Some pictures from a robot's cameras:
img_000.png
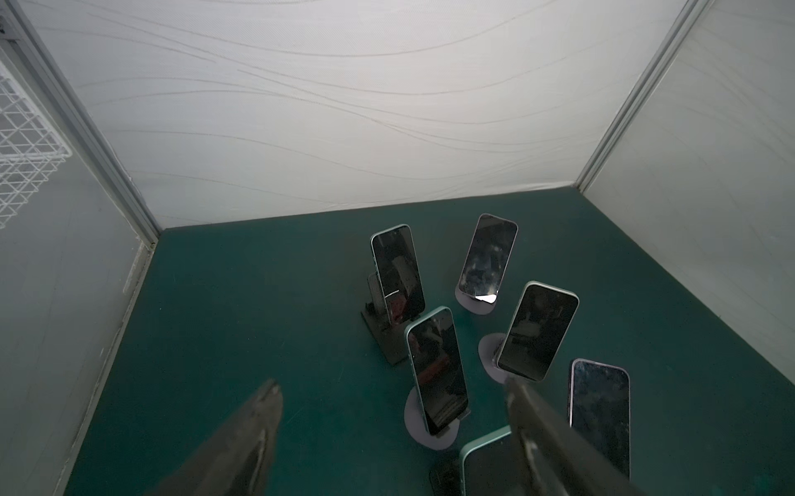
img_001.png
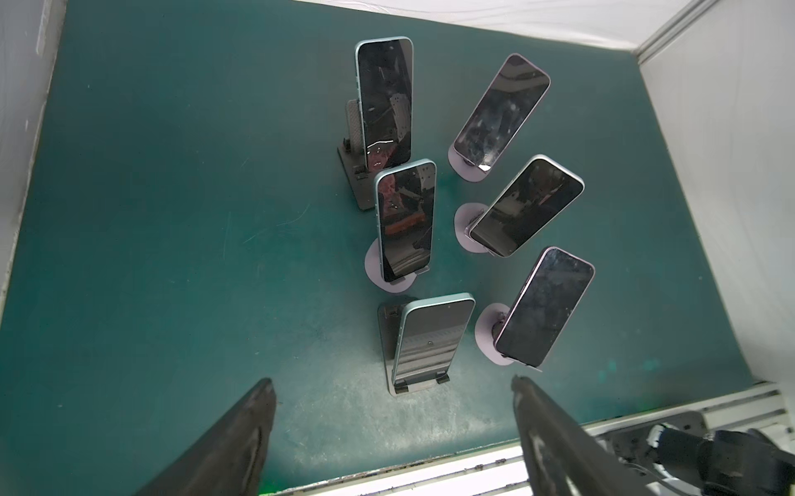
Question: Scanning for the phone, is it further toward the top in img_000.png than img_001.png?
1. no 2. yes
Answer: 1

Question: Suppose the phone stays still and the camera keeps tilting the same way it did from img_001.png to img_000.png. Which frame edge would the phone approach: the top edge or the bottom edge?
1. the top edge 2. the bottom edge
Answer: 2

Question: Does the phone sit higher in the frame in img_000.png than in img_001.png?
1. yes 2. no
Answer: 2

